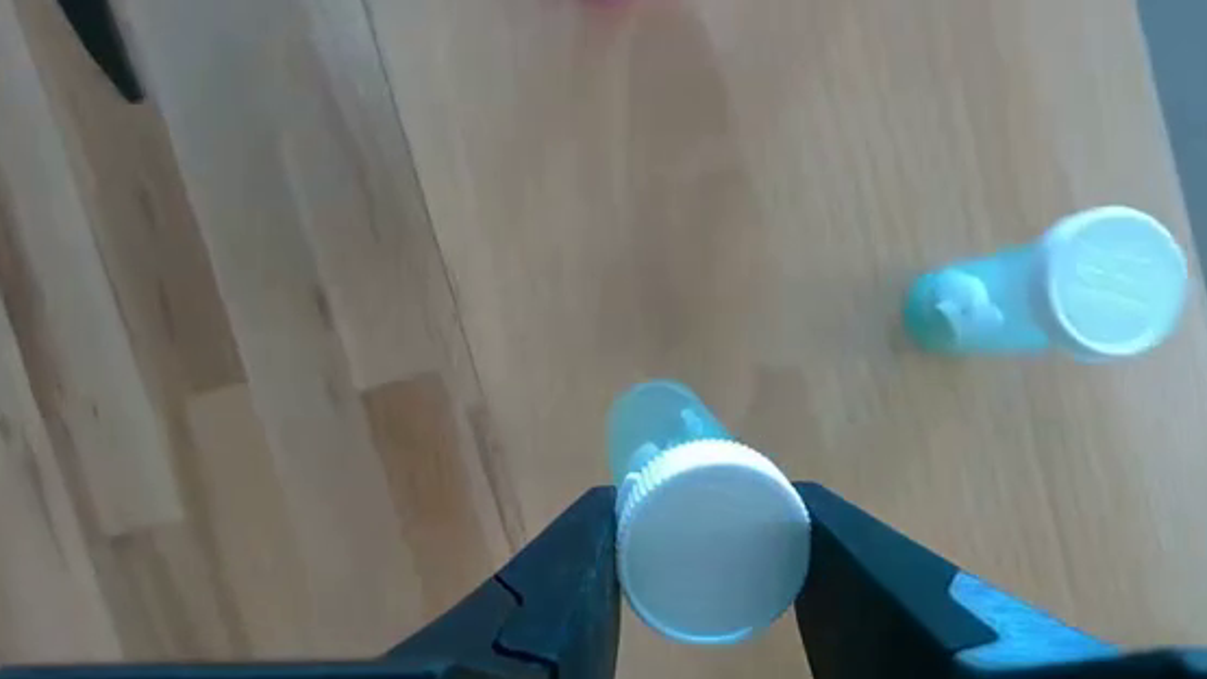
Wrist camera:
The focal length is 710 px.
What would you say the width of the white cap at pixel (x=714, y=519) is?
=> 25 mm
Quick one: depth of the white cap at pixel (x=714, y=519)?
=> 90 mm
